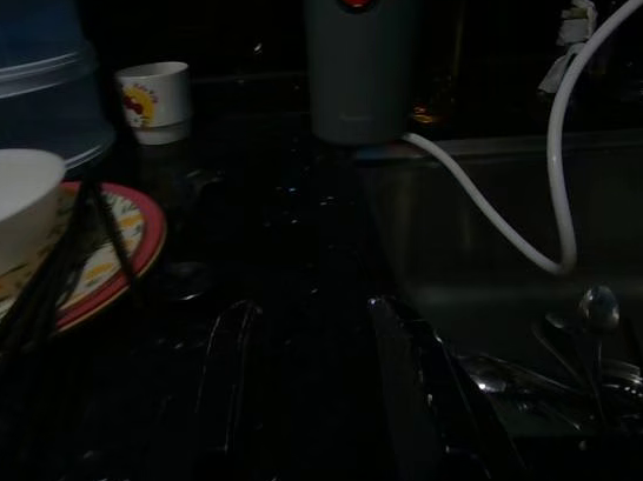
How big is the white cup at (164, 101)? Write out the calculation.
True size ≈ 7.8 cm
Opposite edges: (122, 109), (189, 98)
Size in pixels = √((189 − 122)² + (109 − 98)²) = 68 px
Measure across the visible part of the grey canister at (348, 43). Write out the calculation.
True size ≈ 10.7 cm
Opposite edges: (307, 43), (413, 43)
Size in pixels = 413 − 307 = 106 px
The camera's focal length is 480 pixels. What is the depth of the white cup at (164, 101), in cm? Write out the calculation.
Depth = focal length × true size / size in pixels = 480 × 7.8 / 68 = 55.1 cm
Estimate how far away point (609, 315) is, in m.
0.574
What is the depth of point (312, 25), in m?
0.484
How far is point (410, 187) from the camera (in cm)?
54.4
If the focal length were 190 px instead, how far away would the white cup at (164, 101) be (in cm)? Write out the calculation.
Depth = focal length × true size / size in pixels = 190 × 7.8 / 68 = 21.8 cm
